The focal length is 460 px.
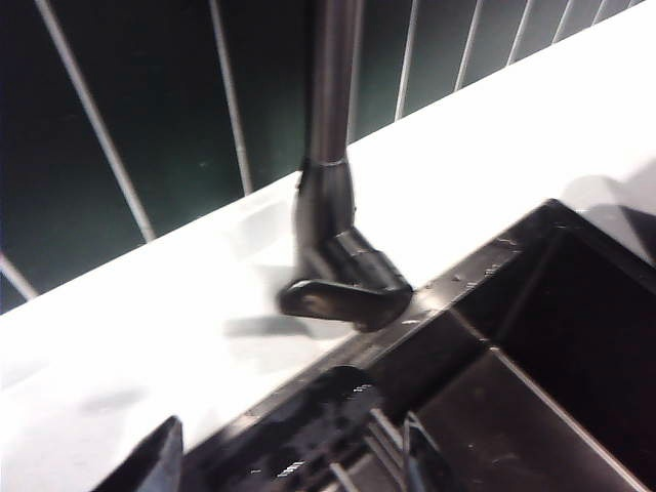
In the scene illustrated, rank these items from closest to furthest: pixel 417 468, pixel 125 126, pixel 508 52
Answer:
pixel 417 468 < pixel 125 126 < pixel 508 52

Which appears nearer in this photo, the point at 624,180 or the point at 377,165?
the point at 377,165

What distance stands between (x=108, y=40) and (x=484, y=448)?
0.491 metres

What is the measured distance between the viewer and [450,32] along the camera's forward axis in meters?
0.383

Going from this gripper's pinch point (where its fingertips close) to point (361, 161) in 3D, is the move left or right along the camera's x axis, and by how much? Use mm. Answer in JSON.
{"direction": "right", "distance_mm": 31}

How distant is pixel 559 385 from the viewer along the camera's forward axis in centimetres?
50.9

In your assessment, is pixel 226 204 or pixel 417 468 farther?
pixel 226 204

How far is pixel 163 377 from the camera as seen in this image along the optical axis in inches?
12.68

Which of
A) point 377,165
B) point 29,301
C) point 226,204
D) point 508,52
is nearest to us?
point 29,301

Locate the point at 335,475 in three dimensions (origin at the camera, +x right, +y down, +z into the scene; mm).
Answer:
(-1, 170, 349)

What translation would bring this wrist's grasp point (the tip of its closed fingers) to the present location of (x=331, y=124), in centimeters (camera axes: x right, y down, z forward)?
(0.7, -9.9, 13.6)

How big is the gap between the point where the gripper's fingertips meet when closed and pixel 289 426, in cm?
21.8

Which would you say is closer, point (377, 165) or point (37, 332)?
point (37, 332)

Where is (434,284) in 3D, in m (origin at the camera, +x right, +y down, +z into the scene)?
(0.079, 0.030, 0.375)

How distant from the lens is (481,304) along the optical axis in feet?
1.381

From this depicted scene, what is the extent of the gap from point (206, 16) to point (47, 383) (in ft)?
0.843

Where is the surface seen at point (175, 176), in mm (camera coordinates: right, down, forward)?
(-104, -45, 300)

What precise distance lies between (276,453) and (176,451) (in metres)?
0.212

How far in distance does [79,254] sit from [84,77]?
0.116 meters

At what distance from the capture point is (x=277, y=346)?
33.9 cm

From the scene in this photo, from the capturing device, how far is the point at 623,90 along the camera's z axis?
56.2 cm

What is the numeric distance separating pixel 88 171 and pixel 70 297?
0.091 metres

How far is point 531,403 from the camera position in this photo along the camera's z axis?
0.524 meters

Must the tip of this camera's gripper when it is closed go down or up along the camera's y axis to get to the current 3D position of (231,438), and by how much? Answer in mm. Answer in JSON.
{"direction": "down", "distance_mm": 82}

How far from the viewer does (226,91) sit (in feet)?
0.926

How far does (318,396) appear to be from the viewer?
0.310m

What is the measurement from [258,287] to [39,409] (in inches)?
6.48
